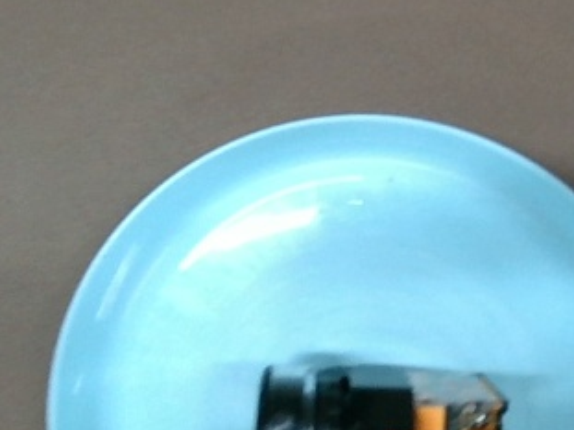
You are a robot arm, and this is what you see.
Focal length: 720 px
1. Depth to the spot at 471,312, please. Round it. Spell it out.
eight inches
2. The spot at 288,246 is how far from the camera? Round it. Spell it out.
nine inches
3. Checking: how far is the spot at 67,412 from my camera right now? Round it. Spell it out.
nine inches
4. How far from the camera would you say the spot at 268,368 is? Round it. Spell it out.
eight inches
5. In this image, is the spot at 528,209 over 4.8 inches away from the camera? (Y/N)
Y
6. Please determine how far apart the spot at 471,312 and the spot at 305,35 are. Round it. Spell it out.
four inches
